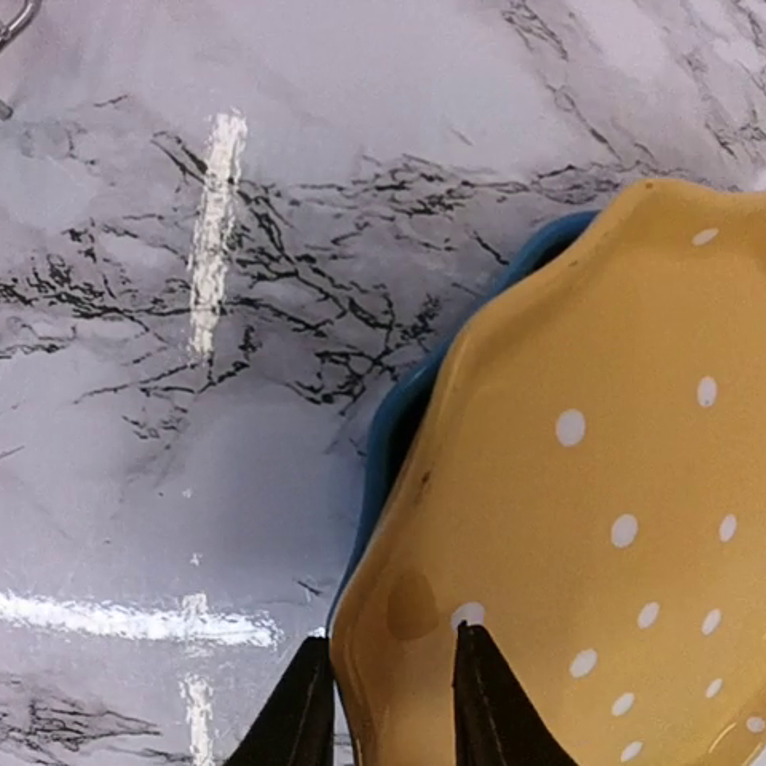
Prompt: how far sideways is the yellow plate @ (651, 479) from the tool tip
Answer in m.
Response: right by 0.07 m

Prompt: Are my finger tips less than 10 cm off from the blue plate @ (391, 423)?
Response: yep

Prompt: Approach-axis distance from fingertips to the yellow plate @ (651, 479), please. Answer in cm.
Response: 4 cm

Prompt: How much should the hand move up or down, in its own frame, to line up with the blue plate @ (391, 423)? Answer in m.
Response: up by 0.02 m

